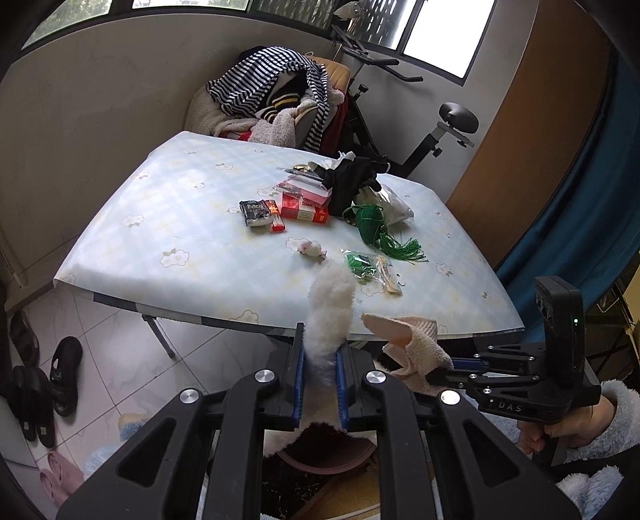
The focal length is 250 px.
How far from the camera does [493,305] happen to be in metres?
0.440

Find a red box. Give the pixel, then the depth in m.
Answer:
[306,208], 0.439 m

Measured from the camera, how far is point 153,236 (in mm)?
329

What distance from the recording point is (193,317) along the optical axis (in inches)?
11.13

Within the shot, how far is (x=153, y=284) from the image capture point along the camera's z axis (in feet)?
0.916

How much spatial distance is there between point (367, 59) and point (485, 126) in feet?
2.318

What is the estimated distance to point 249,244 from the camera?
375 millimetres

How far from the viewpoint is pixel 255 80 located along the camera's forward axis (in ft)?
2.519

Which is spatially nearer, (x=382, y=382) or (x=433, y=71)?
(x=382, y=382)

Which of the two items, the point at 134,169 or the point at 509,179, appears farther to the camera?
the point at 134,169

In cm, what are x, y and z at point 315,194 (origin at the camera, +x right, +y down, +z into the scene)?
(-0.6, -14.2, 47.4)

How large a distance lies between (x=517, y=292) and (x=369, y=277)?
52.2 centimetres

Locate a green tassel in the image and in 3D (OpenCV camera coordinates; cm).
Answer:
(376, 228), at (10.4, -6.7, 43.2)

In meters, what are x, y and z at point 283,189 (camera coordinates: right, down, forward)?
(-0.067, -0.144, 0.448)

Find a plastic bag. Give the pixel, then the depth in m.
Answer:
(394,204), 0.498 m

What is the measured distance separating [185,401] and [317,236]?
15.12 inches

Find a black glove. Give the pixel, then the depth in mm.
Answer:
(352, 180), 453 mm

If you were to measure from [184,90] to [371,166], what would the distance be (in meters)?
0.998

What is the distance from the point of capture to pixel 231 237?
0.374 m

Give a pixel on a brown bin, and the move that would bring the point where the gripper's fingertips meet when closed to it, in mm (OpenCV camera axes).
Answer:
(326, 452), offset (20, 422, 346)

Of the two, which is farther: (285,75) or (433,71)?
(433,71)

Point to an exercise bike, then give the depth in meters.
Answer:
(459, 118), 0.809 meters

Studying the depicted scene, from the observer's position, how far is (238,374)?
0.681 meters
